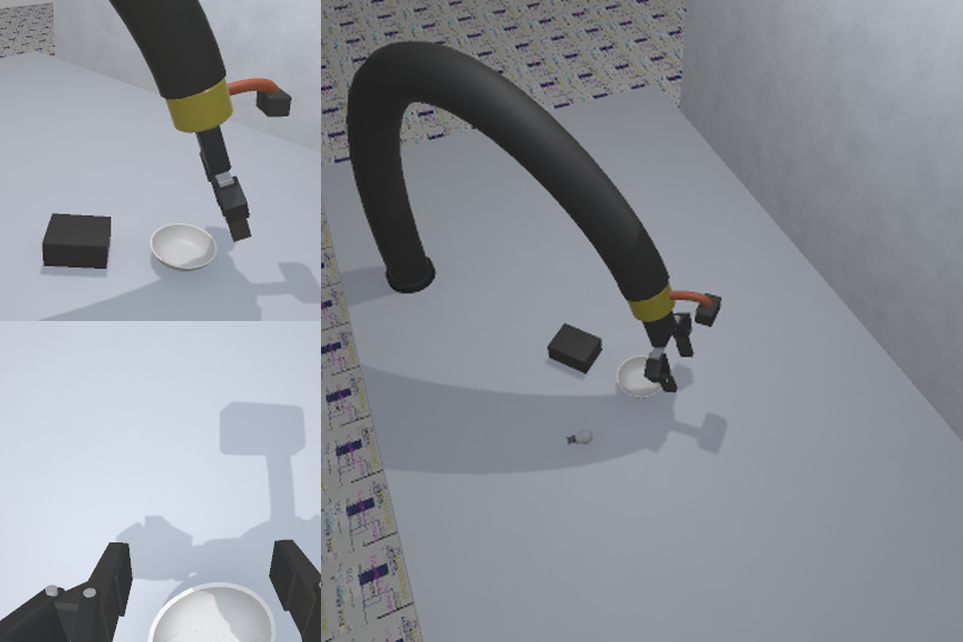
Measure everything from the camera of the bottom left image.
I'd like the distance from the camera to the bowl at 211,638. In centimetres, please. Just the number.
17.6

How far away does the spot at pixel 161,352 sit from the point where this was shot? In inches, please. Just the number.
7.8

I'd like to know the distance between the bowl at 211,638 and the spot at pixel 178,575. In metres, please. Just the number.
0.053

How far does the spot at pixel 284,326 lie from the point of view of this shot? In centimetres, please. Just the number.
20.2

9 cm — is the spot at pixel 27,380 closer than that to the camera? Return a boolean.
false

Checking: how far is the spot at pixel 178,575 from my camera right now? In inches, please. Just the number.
7.2

